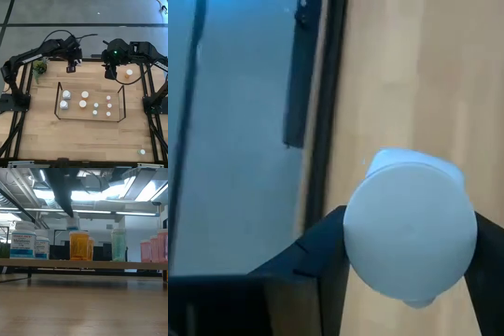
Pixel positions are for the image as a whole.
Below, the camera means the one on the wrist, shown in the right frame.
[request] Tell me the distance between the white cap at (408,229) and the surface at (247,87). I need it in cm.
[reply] 155.8 centimeters
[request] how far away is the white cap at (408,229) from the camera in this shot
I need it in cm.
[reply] 8.5 centimeters
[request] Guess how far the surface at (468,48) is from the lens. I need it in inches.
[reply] 12.6 inches
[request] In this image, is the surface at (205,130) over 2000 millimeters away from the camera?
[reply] No
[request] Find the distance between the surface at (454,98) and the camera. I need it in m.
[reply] 0.321 meters
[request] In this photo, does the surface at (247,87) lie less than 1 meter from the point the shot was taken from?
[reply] No
